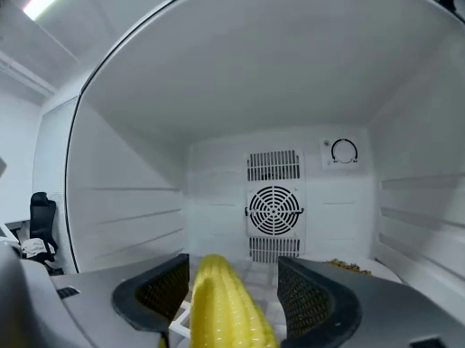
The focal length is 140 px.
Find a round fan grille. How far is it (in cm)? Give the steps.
Location: (274, 209)
Edge pixels: (257, 193), (292, 228)
Size in pixels = sqrt((292 - 257)^2 + (228 - 193)^2) = 49 px
Physical size ≈ 8.1 cm
Distance = focal length * physical size / size in pixels = 140 * 8.1 / 49 = 23.1 cm
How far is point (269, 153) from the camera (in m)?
0.223
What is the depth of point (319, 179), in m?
0.193
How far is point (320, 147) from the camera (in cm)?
19.1
